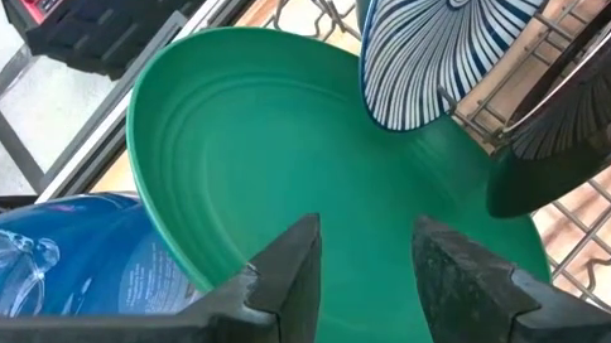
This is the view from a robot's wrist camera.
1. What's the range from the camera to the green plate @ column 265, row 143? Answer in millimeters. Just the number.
238
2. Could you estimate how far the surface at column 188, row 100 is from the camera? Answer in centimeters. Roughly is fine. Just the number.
21
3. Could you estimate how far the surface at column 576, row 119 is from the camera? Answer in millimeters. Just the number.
178
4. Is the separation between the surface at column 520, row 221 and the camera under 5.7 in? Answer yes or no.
No.
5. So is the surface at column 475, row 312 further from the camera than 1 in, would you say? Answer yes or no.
Yes.
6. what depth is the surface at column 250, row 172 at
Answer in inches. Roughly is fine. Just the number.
9
